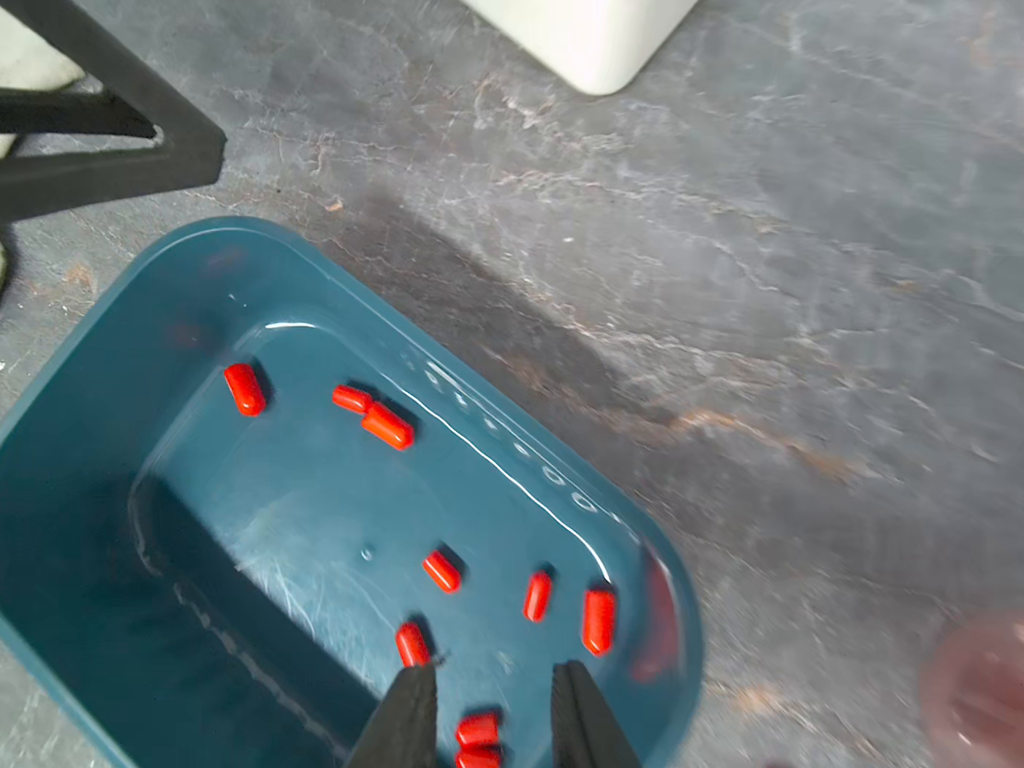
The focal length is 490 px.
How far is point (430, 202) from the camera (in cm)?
24.8
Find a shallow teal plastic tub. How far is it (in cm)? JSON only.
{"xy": [193, 551], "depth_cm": 22.9}
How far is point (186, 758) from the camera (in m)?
0.18
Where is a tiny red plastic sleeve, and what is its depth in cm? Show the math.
Pixel: (242, 380)
Opposite edges: (234, 364), (257, 414)
Apparent span = √((257 - 234)² + (414 - 364)²) = 55 px
Actual span ≈ 2.5 cm
Distance = focal length × actual span / apparent span = 490 × 2.5 / 55 = 22.3 cm
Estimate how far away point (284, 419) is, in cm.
23.5
